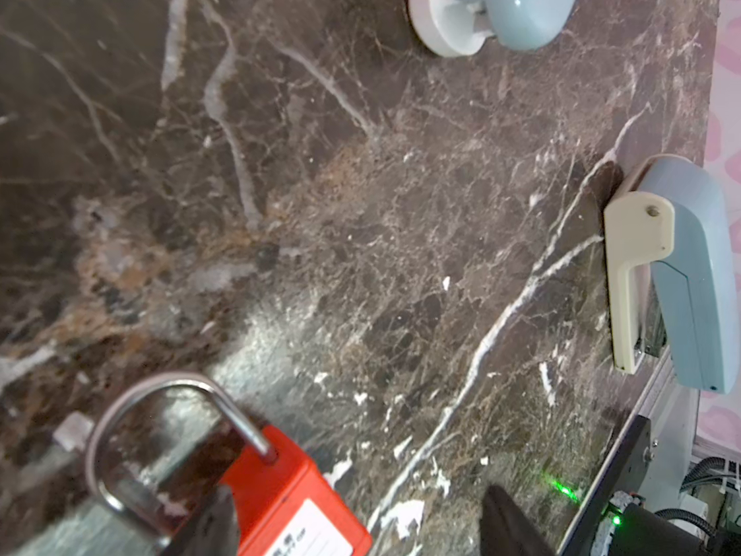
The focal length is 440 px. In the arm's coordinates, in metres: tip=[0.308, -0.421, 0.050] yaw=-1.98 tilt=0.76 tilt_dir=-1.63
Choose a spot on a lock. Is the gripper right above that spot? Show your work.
Lock: at (303, 539)
Where the gripper would land: (290, 460)
Gap right in the image ≈ 0.001 m
Gap up in the image ≈ -0.020 m
Image right, in the arm's axes = (cos(yaw), sin(yaw)) = (cos(-1.98), sin(-1.98)) = (-0.398, -0.917)
Image up, in the arm's axes = (-sin(yaw), cos(yaw)) = (0.917, -0.398)
Move = gap right × image right + gap up × image up = 0.001 × (-0.398, -0.917) + (-0.020) × (0.917, -0.398) = (-0.019, 0.007) m
Target = tip + move = (0.308, -0.421) + (-0.019, 0.007) = (0.289, -0.414) m
Length of the move = √((-0.019)² + 0.007²) = 0.02025 m
Lined up (within 0.02 m)? 0.02025 ≥ 0.02, so no
